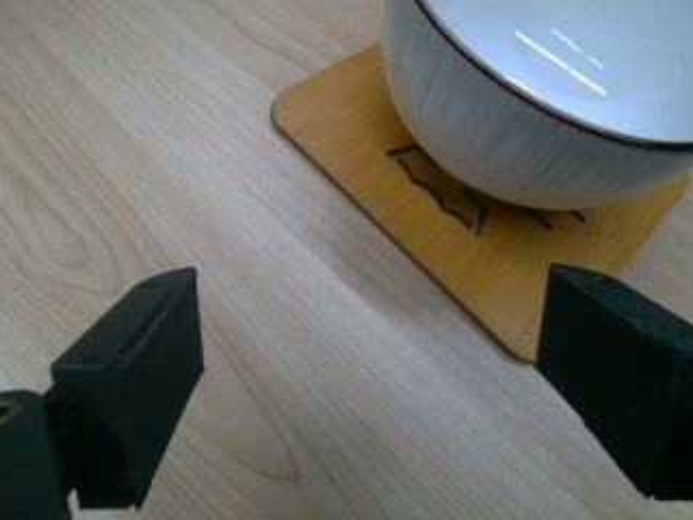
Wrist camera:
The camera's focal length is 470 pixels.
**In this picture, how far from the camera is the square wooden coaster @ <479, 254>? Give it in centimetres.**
17.1 centimetres

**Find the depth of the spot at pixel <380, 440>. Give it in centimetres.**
13.8 centimetres

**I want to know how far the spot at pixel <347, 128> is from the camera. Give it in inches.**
7.3 inches

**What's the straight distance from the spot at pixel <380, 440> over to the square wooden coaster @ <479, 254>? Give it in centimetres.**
7.5 centimetres

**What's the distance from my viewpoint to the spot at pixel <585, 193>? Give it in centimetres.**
13.7 centimetres

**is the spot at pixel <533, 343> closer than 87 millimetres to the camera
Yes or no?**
No

